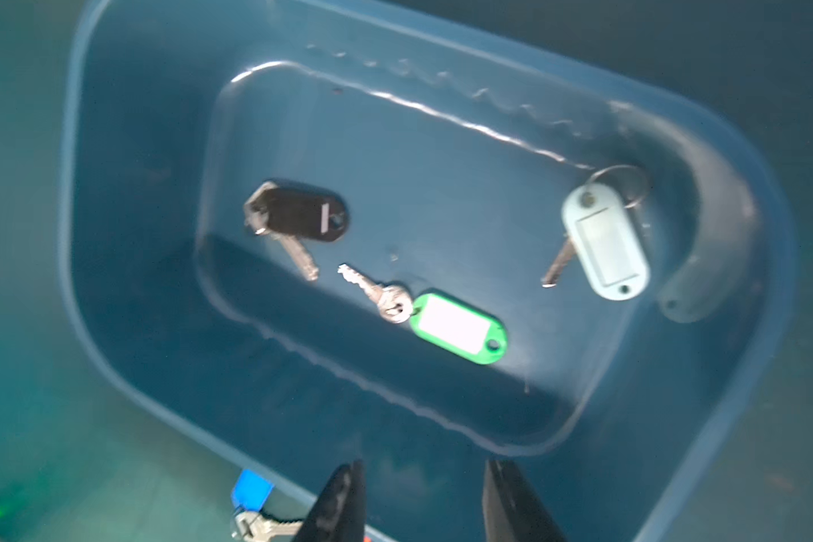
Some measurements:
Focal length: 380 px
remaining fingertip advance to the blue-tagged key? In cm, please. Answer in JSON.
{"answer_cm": 10.0}

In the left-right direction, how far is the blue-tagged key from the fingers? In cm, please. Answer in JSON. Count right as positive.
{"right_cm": -11.0}

